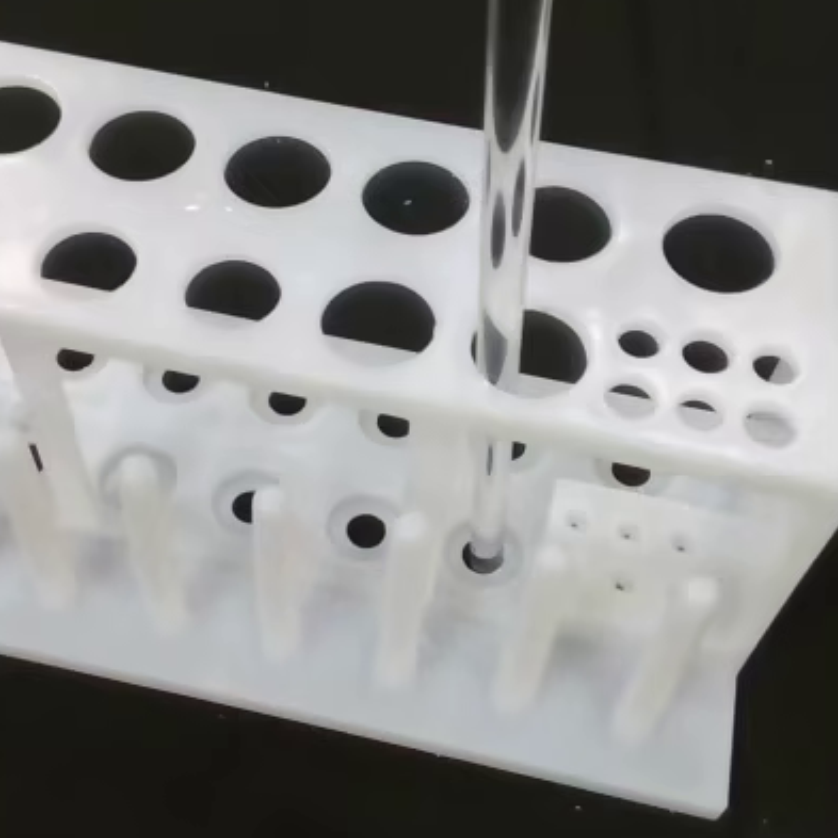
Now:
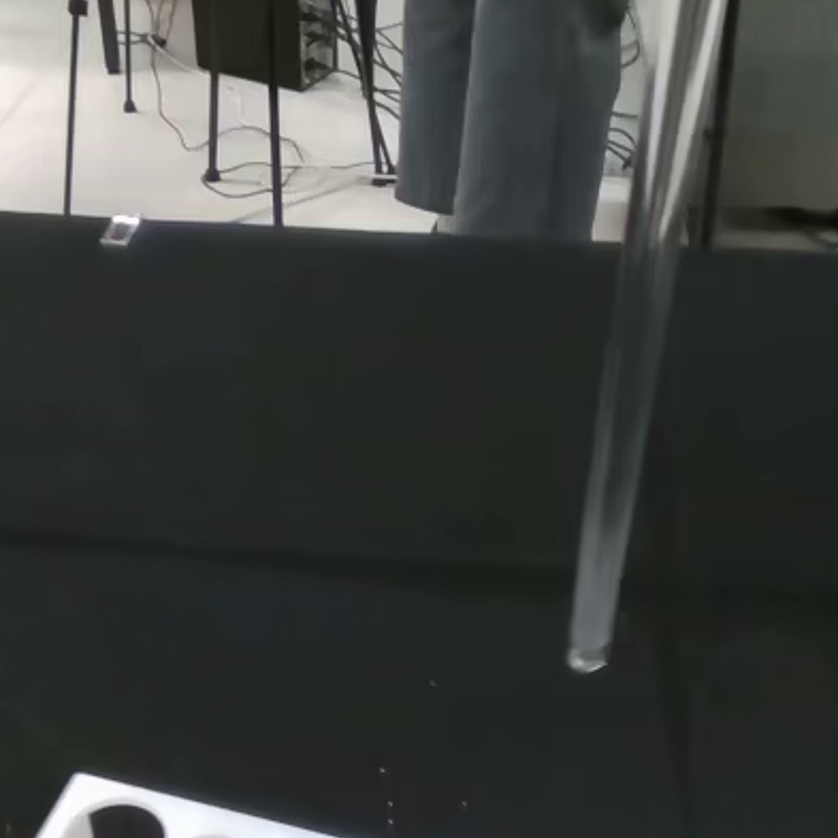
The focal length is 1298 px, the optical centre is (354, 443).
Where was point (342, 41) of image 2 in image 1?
out of view
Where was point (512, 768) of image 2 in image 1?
[435, 75]
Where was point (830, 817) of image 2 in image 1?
[830, 114]
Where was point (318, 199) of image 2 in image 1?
out of view
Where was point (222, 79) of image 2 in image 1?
out of view
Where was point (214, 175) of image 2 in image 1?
out of view
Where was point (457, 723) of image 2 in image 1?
[364, 26]
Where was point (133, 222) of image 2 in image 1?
out of view
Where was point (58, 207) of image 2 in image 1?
out of view
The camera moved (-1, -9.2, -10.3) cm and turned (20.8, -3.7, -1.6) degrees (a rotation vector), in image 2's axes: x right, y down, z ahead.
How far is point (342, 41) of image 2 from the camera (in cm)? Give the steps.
In image 1: out of view, so can't triangulate
Depth by eye ≈ 295.8 cm
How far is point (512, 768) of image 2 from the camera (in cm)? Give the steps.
In image 1: (435, 75)
Lens distortion: small
With the camera's turn undone = (435, 75) rotated by (-20.8, 3.7, 1.6) degrees = (520, 559)
Disparity in y = 559 - 768 = -209 px
Pixels from centre = 559 - 443 = 116 px
Depth = (focal length * move down - pixels from centre * move ahead) / disparity = (1298 * (-9.2) - 116 * (-10.3)) / (-209) = (-11941.6 - (-1194.8)) / (-209) = -10746.8 / (-209) = 51.4 cm
